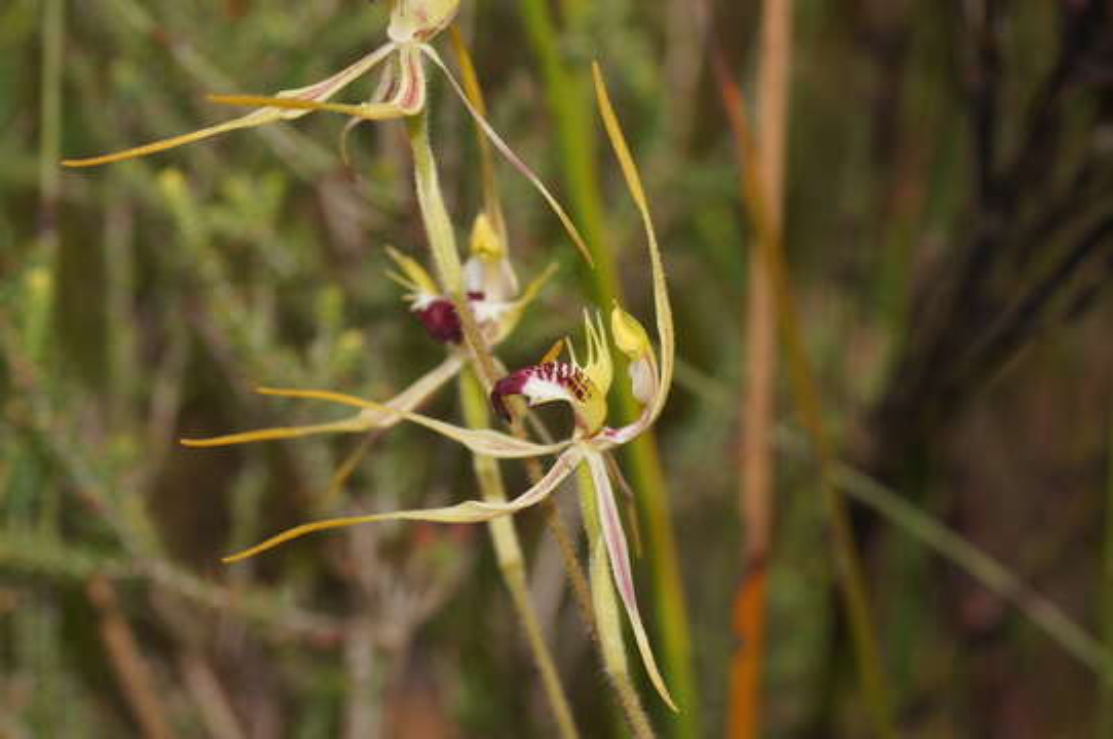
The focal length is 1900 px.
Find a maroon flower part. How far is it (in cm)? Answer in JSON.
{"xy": [543, 384], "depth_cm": 23.0}
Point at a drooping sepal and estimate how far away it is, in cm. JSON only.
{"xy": [434, 514], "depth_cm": 22.2}
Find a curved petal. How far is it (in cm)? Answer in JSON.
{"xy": [654, 249], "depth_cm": 22.1}
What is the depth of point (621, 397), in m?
0.271
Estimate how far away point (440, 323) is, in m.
0.246
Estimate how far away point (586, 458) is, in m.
0.234
